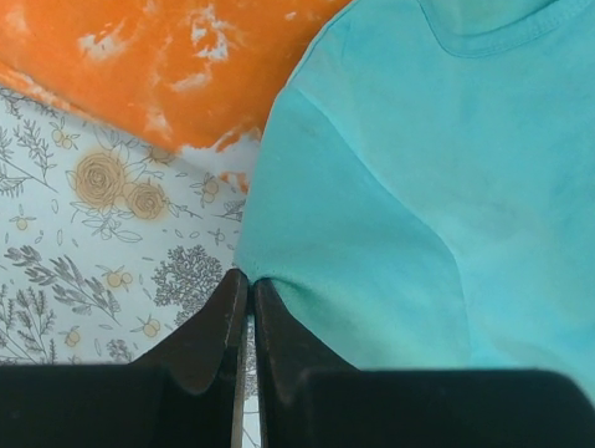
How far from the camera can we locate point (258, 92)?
1.013 feet

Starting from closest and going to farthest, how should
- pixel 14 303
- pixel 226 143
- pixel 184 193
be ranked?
pixel 226 143, pixel 184 193, pixel 14 303

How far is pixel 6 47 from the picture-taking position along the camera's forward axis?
1.031 feet

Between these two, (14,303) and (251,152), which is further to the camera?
(14,303)

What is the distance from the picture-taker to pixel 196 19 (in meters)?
0.30

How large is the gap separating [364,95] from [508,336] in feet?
0.61

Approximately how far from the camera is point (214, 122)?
313mm

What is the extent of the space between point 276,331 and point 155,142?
251 mm

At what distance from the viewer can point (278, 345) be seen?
8.9cm

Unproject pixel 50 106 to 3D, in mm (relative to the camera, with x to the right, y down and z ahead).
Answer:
(-178, -85, 334)

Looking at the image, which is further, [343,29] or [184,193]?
[184,193]

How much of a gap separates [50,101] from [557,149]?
1.139ft

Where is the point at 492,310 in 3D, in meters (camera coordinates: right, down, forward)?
(0.127, 0.056, 0.329)

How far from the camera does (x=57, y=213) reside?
365 millimetres

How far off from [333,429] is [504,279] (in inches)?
12.99

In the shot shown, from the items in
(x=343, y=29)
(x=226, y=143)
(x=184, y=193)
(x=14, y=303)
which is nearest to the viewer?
(x=343, y=29)

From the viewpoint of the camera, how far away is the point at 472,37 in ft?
1.07

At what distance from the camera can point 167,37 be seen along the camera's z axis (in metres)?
0.31

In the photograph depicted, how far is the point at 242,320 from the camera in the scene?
0.336 feet

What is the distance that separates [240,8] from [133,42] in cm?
7.4

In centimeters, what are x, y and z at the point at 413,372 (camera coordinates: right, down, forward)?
(0.8, 1.0, 3.5)

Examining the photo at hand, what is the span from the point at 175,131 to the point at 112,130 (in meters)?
0.07

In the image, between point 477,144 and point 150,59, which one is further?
point 477,144
